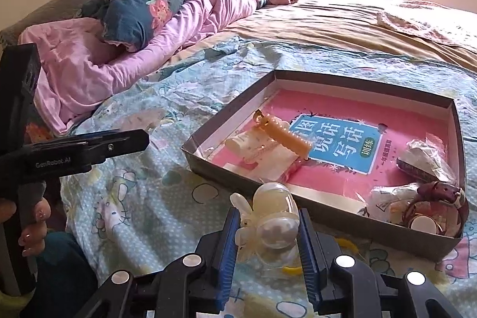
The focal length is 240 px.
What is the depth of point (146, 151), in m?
0.328
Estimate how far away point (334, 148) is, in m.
0.281
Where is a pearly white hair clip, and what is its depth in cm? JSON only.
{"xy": [272, 223], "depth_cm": 11.3}
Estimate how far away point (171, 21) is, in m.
0.747
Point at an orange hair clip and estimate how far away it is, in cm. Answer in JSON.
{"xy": [285, 135], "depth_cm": 25.1}
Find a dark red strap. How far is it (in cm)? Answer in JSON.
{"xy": [445, 196], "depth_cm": 13.0}
